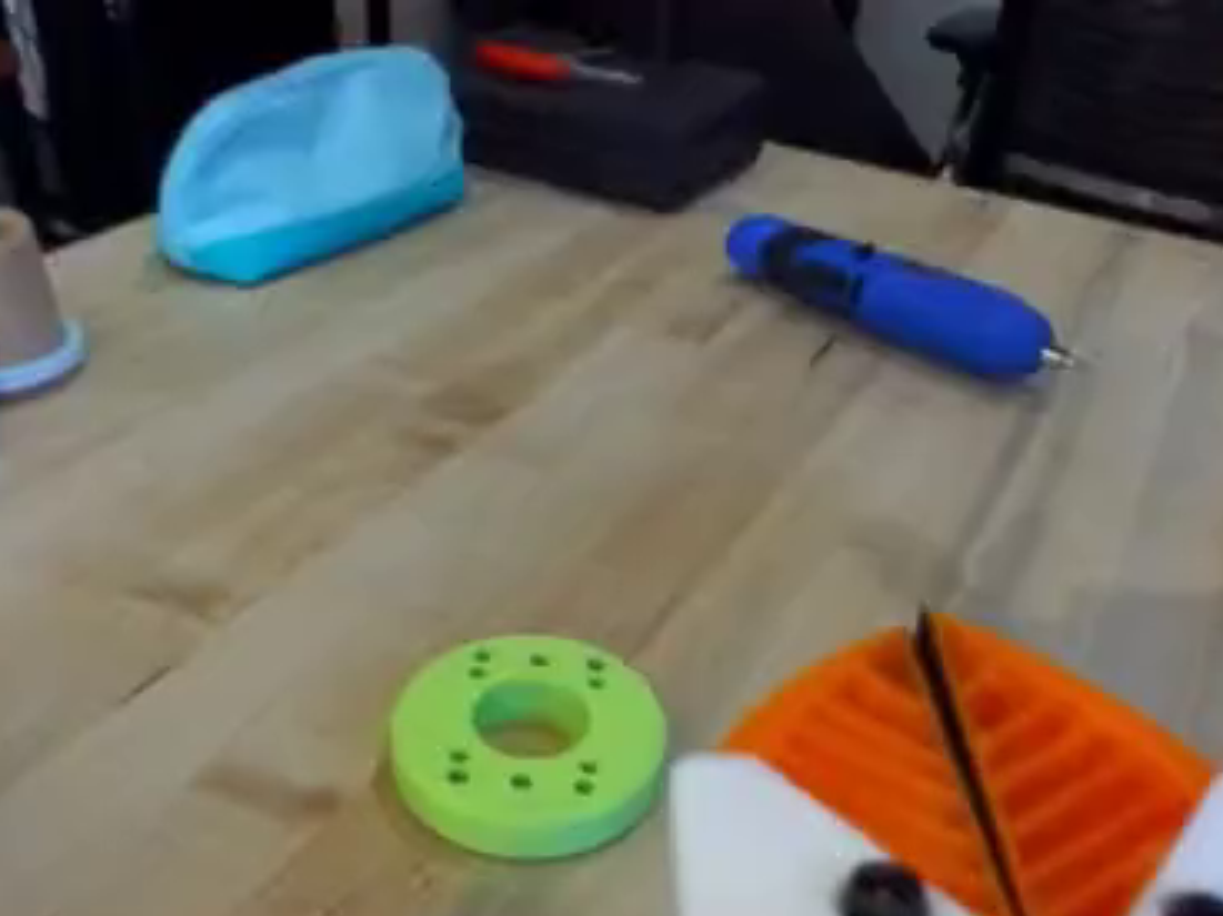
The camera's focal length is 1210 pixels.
| object width the green disc seen at 531,727 (centimetres) | 8.5 |
| the screwdriver seen at 931,311 camera depth (centimetres) | 64.4 |
| the blue pouch seen at 314,161 depth value (centimetres) | 70.1 |
| viewer distance to the green disc seen at 531,727 (centimetres) | 40.8 |
